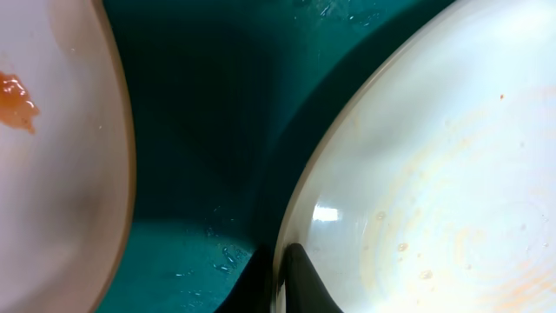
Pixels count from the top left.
Where along the depth axis is pixel <416, 111>, counting from the camera, in inches? Answer in JSON.

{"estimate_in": 3.4}

How far does the camera sit from pixel <477, 37>, in inches? Answer in JSON.

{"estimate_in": 3.1}

So how far away from us is pixel <164, 110> in this picture, in inches? Answer in JSON.

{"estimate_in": 3.1}

Less than 5.4 inches between the lens and pixel <325, 195>? Answer in JSON.

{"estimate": true}

depth from camera for pixel <177, 111>
[inches] Answer in JSON.

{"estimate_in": 3.1}

How far away does pixel <455, 98> sit from the point where this was shot, in inches? Answer in JSON.

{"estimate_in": 3.4}

How far back from the lens is pixel <77, 151>, in inches? Answer in JSON.

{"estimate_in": 3.0}

